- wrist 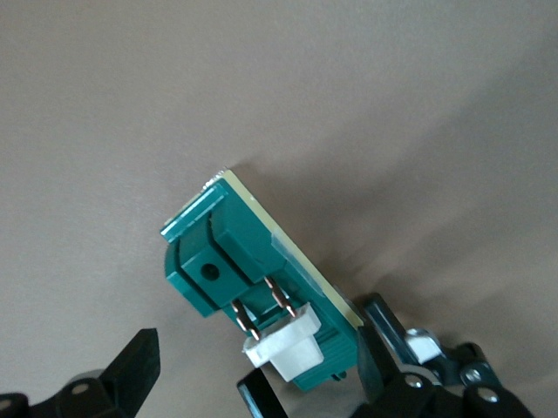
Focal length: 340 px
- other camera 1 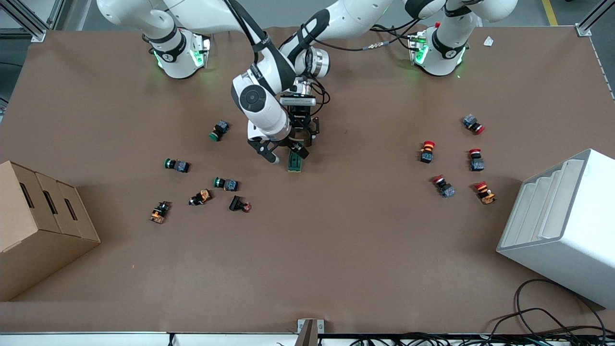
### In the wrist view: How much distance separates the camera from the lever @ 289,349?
15.7 cm.

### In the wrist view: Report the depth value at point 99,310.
22.3 cm.

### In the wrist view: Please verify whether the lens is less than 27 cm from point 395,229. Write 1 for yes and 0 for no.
1

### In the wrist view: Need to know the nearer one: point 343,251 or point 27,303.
Point 343,251.

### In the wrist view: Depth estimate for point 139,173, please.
18.9 cm.

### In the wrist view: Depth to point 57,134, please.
18.8 cm.

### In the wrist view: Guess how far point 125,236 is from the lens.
20.3 cm.

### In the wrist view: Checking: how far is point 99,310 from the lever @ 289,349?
14.1 cm.

